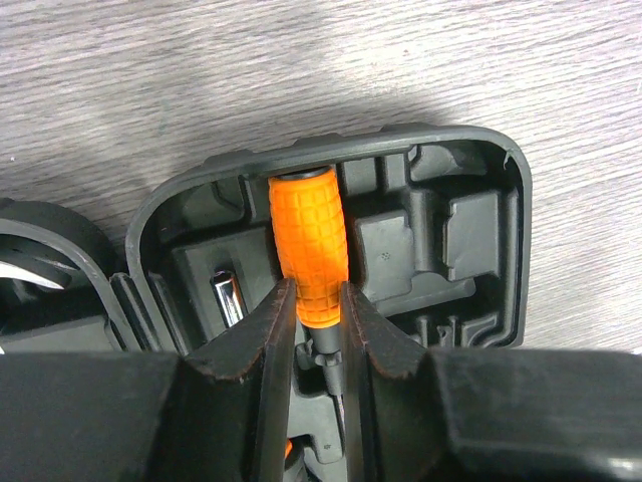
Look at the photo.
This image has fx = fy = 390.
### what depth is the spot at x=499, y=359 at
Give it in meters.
0.035 m

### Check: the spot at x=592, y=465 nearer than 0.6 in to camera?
No

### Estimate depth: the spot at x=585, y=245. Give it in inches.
8.1 in

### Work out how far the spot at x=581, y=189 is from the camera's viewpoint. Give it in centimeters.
18.8 cm

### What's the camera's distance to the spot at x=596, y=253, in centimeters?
20.9 cm

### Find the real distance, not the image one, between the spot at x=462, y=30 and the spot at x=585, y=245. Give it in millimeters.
132 mm

